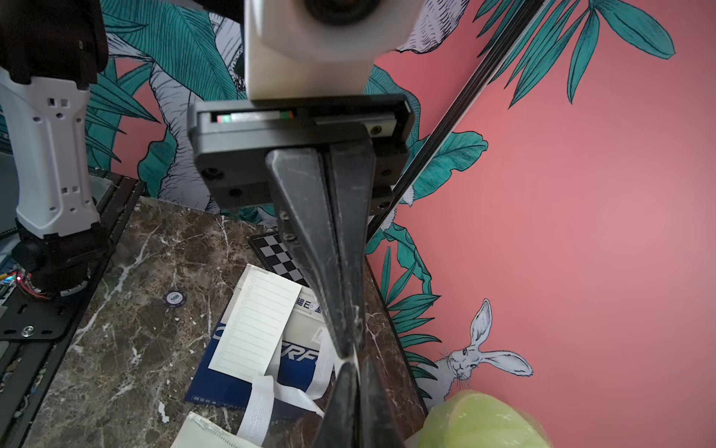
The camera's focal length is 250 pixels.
What forward advance puts the fingertips level with the thin white paper receipt strip at (250, 339)? Measure in cm. Format: JSON Answer: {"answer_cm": 17.3}
The thin white paper receipt strip at (250, 339), left of the hand or right of it? Format: JSON Answer: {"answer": "left"}
